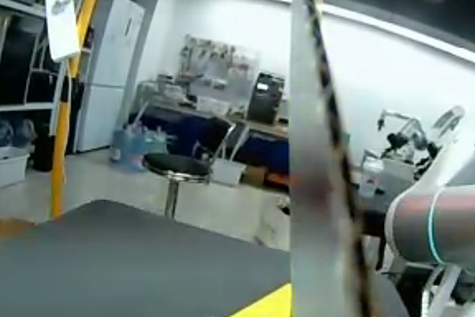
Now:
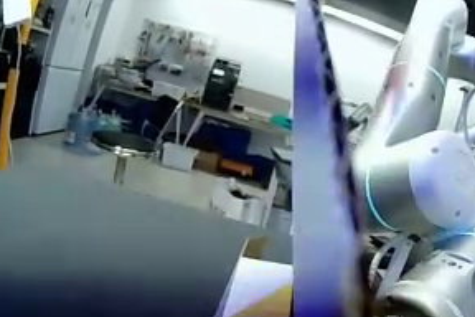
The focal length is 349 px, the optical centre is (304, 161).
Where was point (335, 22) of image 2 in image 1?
[381, 33]
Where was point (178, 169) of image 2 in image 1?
[226, 184]
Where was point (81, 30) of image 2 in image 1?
[122, 48]
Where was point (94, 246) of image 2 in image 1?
[179, 299]
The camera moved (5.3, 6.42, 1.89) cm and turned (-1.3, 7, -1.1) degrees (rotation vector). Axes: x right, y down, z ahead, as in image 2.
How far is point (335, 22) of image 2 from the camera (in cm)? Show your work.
Same point in image 1: (381, 33)
Lens distortion: too large to triangulate
Depth by eye ≈ 484.1 cm
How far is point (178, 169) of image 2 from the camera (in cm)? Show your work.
Same point in image 1: (226, 184)
Lens distortion: too large to triangulate
Depth by eye ≈ 388.8 cm
